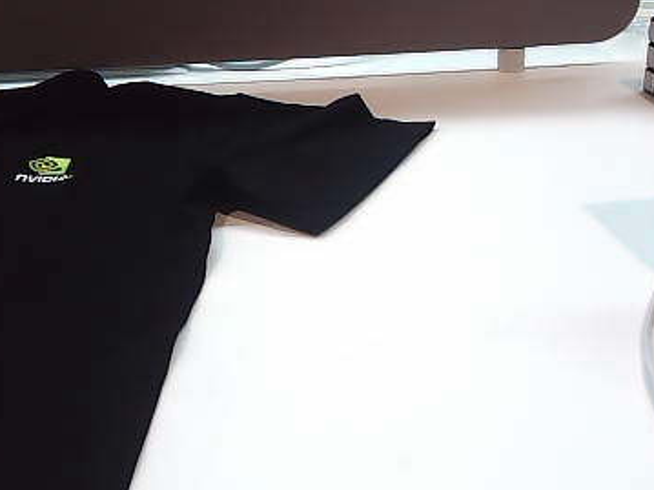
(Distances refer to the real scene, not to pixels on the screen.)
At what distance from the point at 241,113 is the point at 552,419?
410mm

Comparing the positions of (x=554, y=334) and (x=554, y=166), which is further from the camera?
(x=554, y=166)

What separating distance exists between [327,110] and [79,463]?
381 mm

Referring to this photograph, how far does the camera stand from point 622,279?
417mm

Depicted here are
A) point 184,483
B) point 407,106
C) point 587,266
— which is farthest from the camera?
point 407,106

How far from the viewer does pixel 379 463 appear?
0.318 m

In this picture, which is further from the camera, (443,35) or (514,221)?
(443,35)

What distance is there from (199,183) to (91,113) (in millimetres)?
192

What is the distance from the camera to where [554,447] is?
12.57 inches

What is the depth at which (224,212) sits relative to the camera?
51.8 cm

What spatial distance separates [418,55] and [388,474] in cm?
49.5

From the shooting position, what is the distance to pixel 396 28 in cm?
70.0

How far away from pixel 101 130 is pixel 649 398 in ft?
1.532

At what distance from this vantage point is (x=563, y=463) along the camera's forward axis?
311mm

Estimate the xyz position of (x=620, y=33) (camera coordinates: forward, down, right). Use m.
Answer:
(0.693, -0.177, 0.246)

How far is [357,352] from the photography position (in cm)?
38.1

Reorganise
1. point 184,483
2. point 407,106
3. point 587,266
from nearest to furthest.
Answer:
point 184,483, point 587,266, point 407,106

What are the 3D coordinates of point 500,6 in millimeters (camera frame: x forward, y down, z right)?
(684, -197, 143)

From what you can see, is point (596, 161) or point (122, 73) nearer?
point (596, 161)

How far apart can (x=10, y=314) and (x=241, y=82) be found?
381 millimetres

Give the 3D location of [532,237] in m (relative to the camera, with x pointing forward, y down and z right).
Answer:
(0.461, -0.004, 0.115)

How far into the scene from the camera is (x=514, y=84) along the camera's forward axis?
686 mm

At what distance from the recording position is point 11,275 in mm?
448
